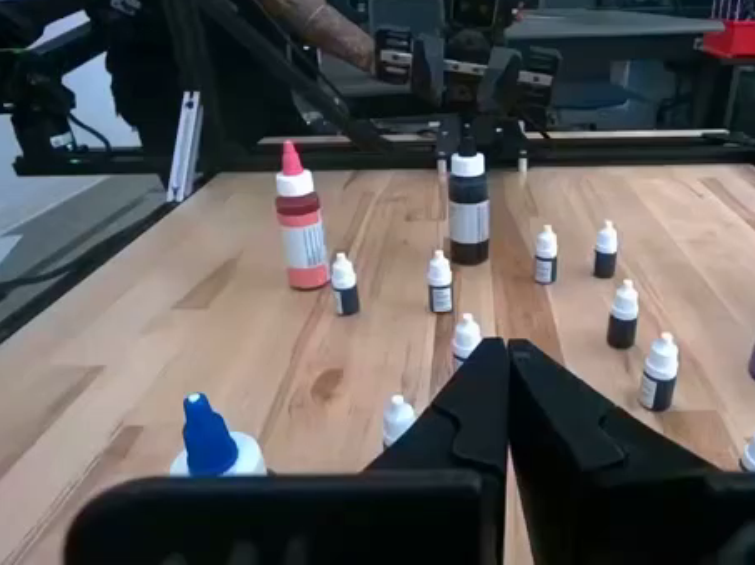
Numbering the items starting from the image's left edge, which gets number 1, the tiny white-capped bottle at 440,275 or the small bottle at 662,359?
the tiny white-capped bottle
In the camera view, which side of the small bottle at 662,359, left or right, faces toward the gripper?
left
